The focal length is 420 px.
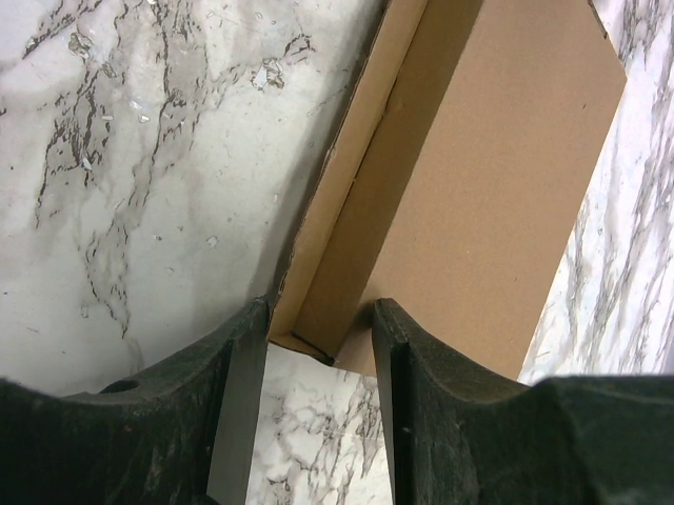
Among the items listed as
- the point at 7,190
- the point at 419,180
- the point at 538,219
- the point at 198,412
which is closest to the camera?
the point at 198,412

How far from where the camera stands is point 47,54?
107 millimetres

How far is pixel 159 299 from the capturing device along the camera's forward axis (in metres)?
0.136

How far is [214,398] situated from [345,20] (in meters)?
0.143

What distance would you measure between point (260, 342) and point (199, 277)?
3.6 cm

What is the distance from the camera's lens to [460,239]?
0.171 m

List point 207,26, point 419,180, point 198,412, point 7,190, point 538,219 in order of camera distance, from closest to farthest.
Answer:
point 198,412 → point 7,190 → point 207,26 → point 419,180 → point 538,219

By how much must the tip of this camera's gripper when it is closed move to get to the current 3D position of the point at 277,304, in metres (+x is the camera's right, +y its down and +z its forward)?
(-0.016, 0.000, 0.001)

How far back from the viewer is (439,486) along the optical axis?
6.5 cm

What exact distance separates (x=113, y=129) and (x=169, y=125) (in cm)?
1.6

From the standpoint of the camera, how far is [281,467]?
18.1 centimetres

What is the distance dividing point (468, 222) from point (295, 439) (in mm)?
120

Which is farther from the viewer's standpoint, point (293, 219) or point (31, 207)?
point (293, 219)

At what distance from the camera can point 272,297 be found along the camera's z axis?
16.2 cm

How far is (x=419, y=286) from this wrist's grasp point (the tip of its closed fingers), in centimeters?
4.0

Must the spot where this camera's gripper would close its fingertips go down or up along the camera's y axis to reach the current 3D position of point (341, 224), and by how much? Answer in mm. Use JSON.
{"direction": "up", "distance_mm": 30}

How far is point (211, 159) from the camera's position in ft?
0.452

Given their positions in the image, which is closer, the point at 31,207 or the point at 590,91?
the point at 31,207

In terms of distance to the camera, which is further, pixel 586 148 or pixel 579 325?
pixel 579 325

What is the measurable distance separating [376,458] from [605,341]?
0.282 meters

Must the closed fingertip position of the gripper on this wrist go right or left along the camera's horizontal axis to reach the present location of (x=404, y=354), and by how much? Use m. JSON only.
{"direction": "right", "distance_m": 0.022}

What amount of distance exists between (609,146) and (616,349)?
0.213 meters

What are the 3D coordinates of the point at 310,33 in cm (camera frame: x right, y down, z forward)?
(-1.1, -8.1, 15.0)

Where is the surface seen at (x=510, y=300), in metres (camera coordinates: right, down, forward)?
(0.084, 0.023, 0.203)

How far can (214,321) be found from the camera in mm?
149

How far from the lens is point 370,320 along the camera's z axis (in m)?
0.149

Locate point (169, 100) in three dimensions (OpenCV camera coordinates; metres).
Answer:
(-0.052, -0.047, 0.127)
